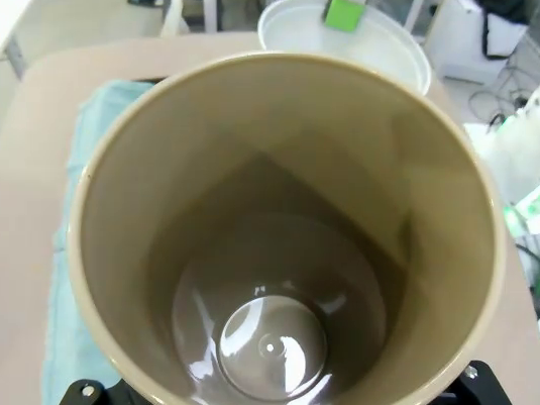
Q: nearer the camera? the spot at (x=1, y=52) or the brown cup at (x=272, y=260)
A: The brown cup at (x=272, y=260).
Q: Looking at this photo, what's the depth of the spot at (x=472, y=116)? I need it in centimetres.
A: 174.1cm.
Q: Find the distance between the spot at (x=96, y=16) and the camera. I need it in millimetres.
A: 1989mm.
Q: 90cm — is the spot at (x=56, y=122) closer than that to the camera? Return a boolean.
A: True
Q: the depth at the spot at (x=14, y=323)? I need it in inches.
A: 10.2in.
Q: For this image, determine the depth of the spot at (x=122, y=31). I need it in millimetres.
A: 1901mm.
